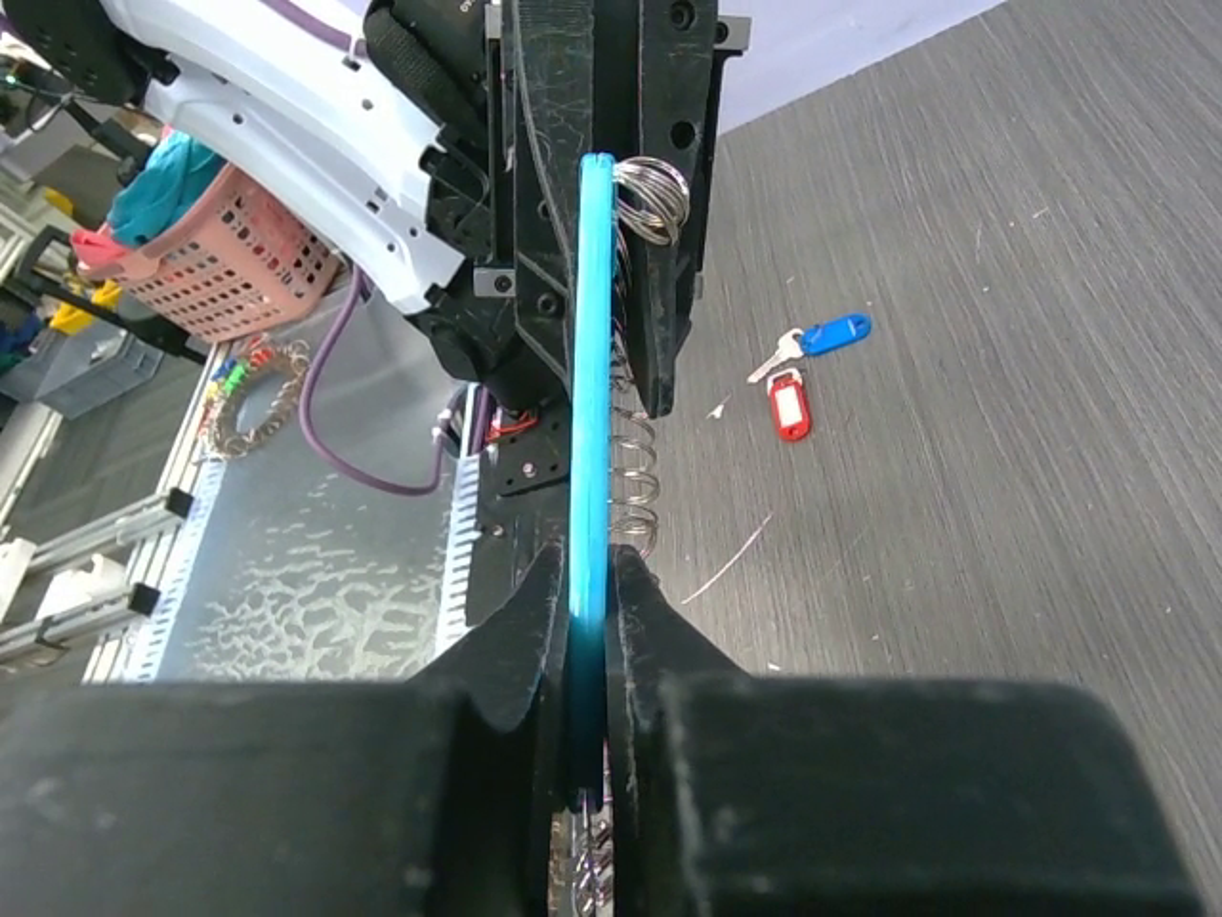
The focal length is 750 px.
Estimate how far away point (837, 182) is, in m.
0.593
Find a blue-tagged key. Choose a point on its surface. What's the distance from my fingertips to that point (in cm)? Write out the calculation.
Where the fingertips would meet: at (589, 557), depth ≈ 14.9 cm
Blue-tagged key: at (846, 329), depth ≈ 51.0 cm
Forward = object depth - fingertip depth = 51.0 - 14.9 = 36.1 cm
Right of the fingertips ≈ 17.0 cm
Down from the fingertips ≈ -11.2 cm
Total distance = sqrt(forward^2 + right^2 + down^2) = sqrt(36.1^2 + 17.0^2 + (-11.2)^2) = 41.4 cm
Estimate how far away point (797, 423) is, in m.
0.490
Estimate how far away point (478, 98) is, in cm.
29.6
